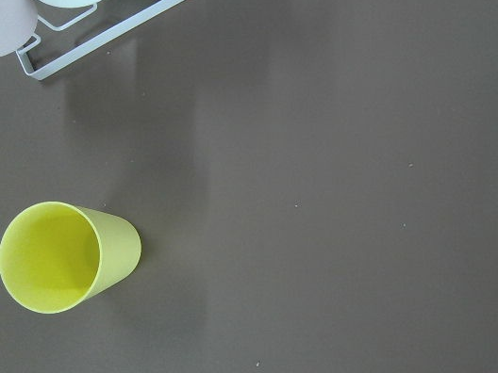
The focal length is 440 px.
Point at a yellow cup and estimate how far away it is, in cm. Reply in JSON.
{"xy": [65, 256], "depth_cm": 36.0}
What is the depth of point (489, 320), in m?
0.35
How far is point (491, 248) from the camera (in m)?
0.35
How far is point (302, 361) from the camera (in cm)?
36.1
